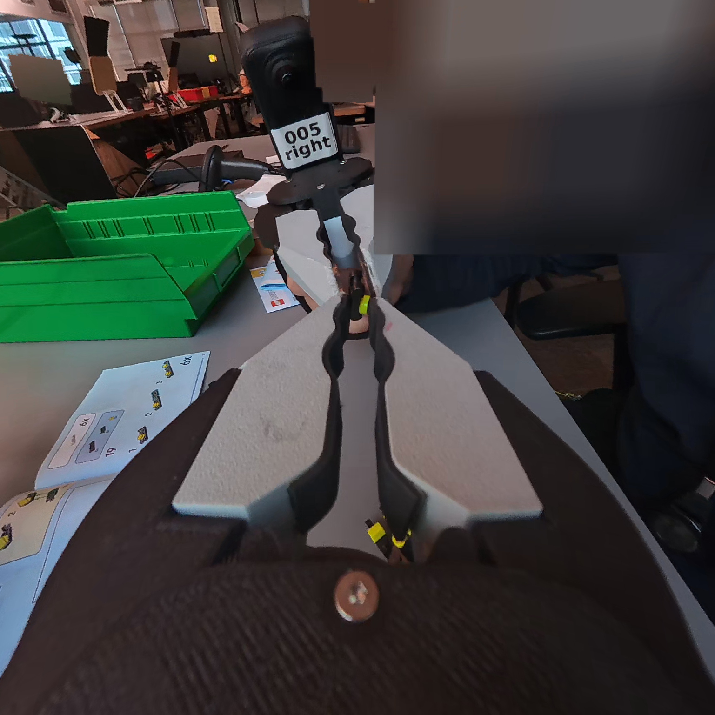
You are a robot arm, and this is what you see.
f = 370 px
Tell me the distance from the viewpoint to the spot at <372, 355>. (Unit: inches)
13.9in
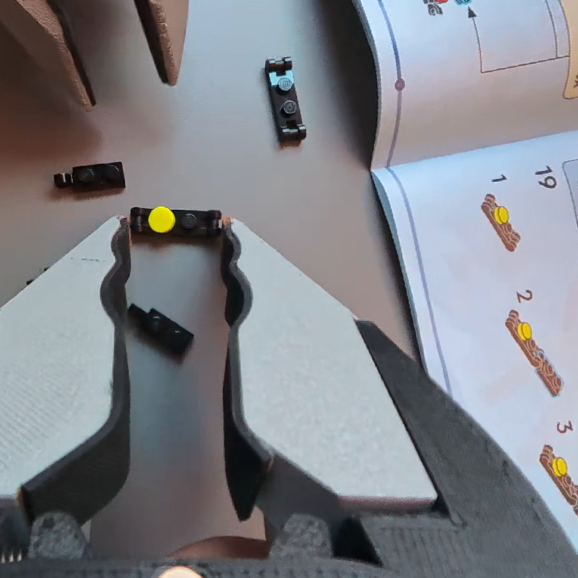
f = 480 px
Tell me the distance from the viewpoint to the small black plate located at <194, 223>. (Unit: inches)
5.8in
